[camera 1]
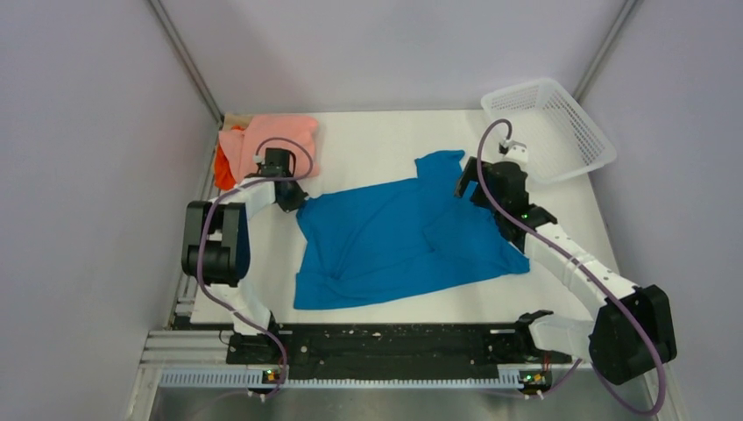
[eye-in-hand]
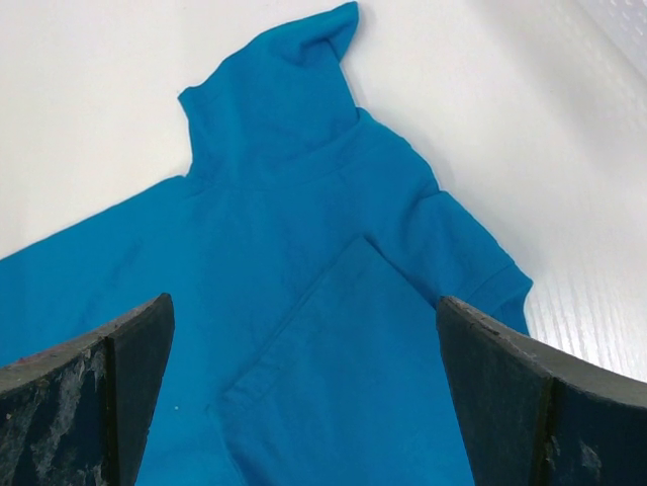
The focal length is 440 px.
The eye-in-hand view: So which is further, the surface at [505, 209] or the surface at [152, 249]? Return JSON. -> {"result": "surface at [152, 249]"}
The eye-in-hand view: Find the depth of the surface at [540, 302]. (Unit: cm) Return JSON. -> {"result_cm": 26}
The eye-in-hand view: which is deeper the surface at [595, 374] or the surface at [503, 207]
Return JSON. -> {"result": "surface at [503, 207]"}
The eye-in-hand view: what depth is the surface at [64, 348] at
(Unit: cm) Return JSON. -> {"result_cm": 10}
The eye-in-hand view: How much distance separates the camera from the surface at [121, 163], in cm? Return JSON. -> {"result_cm": 37}
